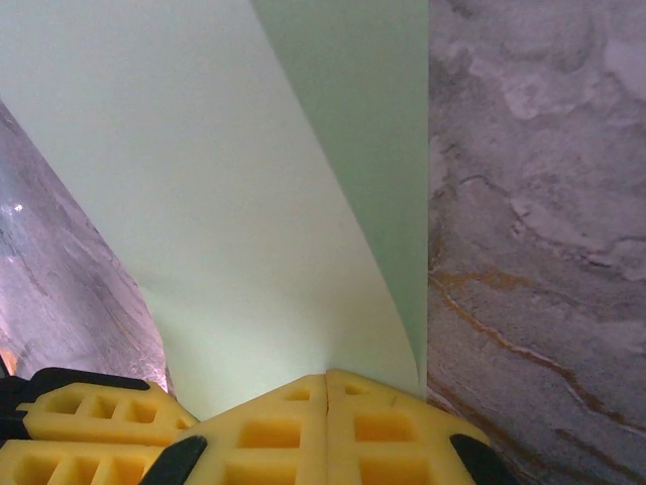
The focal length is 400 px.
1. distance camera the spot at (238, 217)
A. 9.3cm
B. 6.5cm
A
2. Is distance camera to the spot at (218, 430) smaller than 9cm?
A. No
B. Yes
B
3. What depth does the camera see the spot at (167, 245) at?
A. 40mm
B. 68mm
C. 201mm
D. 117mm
D
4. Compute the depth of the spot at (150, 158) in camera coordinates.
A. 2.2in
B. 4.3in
B
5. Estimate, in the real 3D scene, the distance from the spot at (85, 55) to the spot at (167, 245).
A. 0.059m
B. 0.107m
A
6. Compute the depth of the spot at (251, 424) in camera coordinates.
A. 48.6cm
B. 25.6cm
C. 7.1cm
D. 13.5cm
C
